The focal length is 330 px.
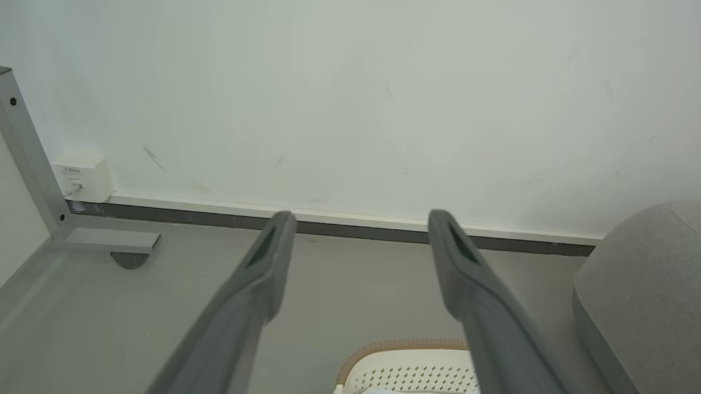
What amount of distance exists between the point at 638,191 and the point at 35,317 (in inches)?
50.40

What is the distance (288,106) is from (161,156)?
0.302 m

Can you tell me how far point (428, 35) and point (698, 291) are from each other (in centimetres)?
54.7

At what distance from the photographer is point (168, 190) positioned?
754 mm

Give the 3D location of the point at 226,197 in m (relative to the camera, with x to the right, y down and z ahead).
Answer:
(-0.284, 0.002, 0.765)

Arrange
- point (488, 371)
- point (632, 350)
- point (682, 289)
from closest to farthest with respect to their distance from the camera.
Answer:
point (488, 371), point (682, 289), point (632, 350)

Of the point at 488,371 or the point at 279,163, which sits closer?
the point at 488,371

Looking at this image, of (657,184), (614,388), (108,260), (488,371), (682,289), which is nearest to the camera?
(488,371)

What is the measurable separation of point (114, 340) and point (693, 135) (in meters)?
1.216

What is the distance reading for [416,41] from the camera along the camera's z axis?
578 millimetres

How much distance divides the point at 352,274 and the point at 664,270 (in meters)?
0.535

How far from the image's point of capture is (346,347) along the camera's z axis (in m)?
0.596

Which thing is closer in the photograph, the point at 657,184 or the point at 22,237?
the point at 22,237

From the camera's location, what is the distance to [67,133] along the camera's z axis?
2.198 ft

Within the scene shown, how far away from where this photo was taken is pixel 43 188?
0.559 metres

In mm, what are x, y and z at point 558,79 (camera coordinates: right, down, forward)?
(397, -224, 616)

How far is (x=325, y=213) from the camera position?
79.0 cm

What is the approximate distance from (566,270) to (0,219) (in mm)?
1161

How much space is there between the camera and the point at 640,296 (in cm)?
48.9

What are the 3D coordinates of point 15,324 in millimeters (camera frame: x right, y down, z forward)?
(-574, 220, 546)

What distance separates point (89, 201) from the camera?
708 mm

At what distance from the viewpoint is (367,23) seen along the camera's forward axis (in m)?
0.562
